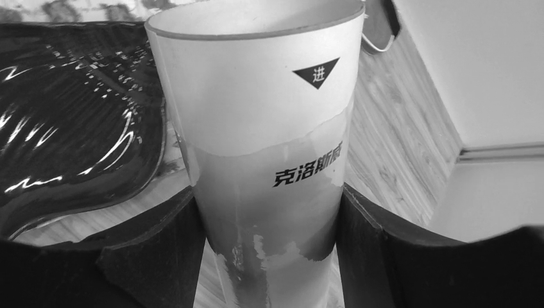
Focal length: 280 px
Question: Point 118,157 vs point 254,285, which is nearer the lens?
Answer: point 254,285

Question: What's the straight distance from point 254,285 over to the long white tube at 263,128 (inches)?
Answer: 2.9 inches

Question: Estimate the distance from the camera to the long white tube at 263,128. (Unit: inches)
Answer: 2.9 inches

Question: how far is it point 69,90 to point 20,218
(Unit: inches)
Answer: 4.1 inches

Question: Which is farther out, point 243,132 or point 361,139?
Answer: point 361,139

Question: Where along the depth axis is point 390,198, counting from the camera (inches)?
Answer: 19.3 inches

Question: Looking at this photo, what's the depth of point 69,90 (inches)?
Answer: 8.9 inches

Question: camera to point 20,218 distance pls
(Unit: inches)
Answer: 7.7 inches

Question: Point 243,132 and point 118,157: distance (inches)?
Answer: 7.9 inches

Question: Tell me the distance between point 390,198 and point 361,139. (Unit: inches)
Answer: 5.0 inches

